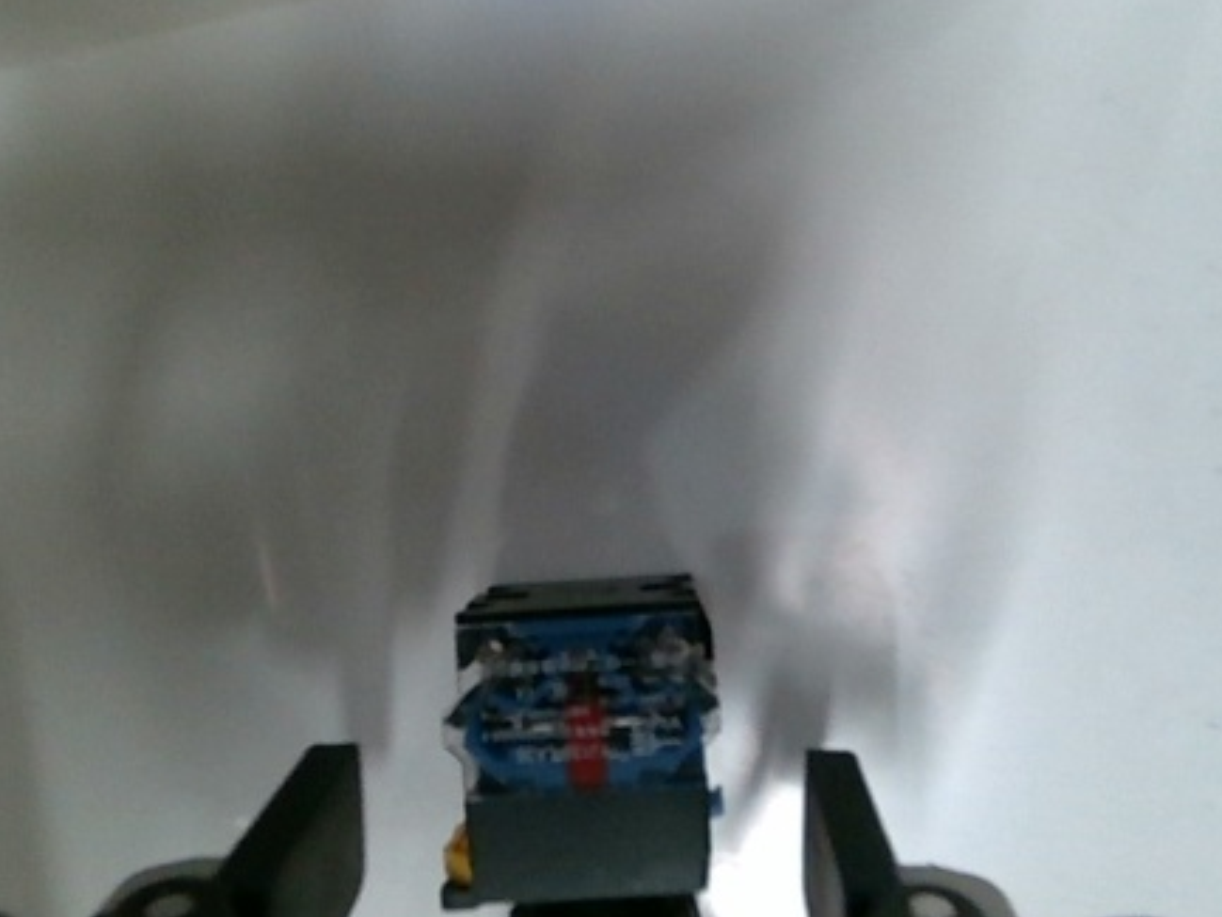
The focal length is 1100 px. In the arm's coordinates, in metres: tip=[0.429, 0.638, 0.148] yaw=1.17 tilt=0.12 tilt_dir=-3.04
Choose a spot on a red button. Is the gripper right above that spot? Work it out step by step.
Red button: pixel (588, 754)
Where the gripper would land: (589, 802)
Error right in the image ≈ 0.002 m
Error up in the image ≈ 0.015 m
Image right, in the arm's axes = (cos(yaw), sin(yaw)) = (cos(1.17), sin(1.17)) = (0.390, 0.921)
Image up, in the arm's axes = (-sin(yaw), cos(yaw)) = (-0.921, 0.390)
Move = error right × image right + error up × image up = 0.002 × (0.390, 0.921) + 0.015 × (-0.921, 0.390) = (-0.013, 0.008) m
New position = tip + move = (0.429, 0.638) + (-0.013, 0.008) = (0.416, 0.646) m
Length of the move = √((-0.013)² + 0.008²) = 0.015 m
Lined up (within 0.02 m)? 0.015 < 0.02, so yes
